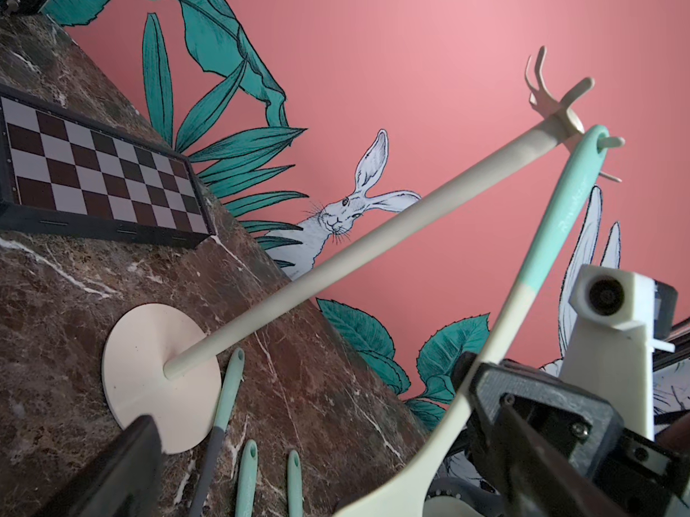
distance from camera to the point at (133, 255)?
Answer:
About 41.3 cm
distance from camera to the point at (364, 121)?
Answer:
About 61.2 cm
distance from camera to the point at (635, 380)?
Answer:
About 22.2 cm
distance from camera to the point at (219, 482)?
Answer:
About 38.4 cm
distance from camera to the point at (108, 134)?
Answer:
About 40.6 cm
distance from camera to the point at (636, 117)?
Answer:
About 64.5 cm
